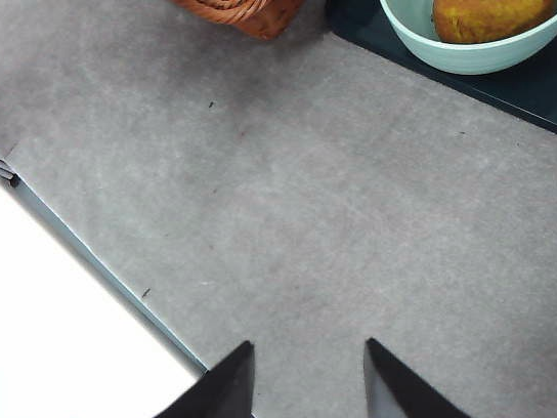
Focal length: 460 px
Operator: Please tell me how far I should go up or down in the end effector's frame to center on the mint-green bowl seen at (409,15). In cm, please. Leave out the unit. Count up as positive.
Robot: +10.1
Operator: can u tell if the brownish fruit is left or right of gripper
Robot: right
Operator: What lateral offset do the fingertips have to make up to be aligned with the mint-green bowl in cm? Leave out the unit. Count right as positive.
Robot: +6.5
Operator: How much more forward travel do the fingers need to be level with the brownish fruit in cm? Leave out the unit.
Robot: 19.9
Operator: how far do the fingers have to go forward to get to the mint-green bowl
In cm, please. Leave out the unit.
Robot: 22.5
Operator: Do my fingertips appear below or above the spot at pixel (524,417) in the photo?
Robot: above
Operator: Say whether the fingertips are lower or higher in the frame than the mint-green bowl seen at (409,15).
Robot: lower
